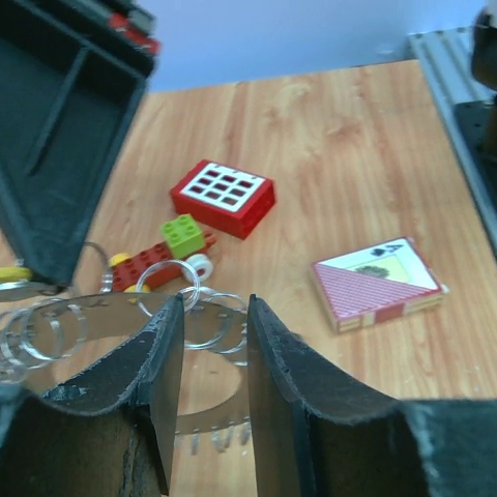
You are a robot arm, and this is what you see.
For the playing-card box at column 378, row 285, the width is 93 millimeters.
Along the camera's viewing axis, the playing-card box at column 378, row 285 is 371 millimeters out.
